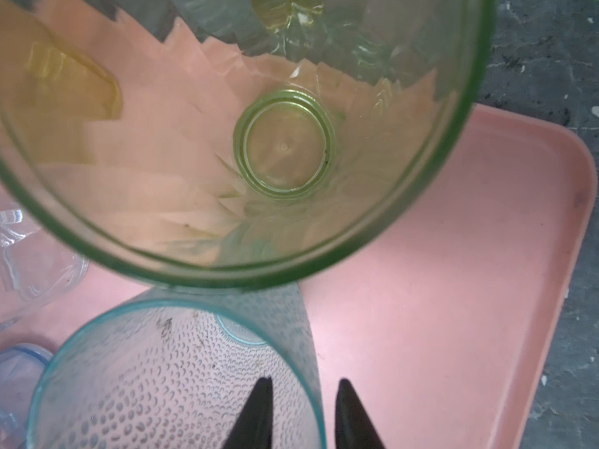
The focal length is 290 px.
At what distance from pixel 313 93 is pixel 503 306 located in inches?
6.79

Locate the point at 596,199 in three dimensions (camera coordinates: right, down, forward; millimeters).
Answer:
(185, -15, 181)

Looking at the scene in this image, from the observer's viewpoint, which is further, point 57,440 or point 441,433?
point 441,433

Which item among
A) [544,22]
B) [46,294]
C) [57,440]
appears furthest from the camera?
[46,294]

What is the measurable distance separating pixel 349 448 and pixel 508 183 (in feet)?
0.581

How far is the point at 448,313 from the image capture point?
0.187 m

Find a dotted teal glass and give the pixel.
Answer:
(156, 392)

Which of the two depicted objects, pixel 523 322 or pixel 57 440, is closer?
pixel 57 440

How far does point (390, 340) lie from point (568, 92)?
0.590 feet

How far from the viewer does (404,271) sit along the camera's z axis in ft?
0.608

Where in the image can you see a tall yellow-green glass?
(220, 143)

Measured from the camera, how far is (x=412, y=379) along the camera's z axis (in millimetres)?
191

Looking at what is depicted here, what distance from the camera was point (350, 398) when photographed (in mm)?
80

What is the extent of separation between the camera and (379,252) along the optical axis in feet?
0.606

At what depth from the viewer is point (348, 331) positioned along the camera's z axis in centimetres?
19.0

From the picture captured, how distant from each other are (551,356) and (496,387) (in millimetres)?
41

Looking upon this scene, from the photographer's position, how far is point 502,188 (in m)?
0.179

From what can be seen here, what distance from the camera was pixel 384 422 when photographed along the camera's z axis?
0.195 m

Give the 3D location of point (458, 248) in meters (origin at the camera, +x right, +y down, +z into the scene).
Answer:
(0.100, 0.014, 0.183)
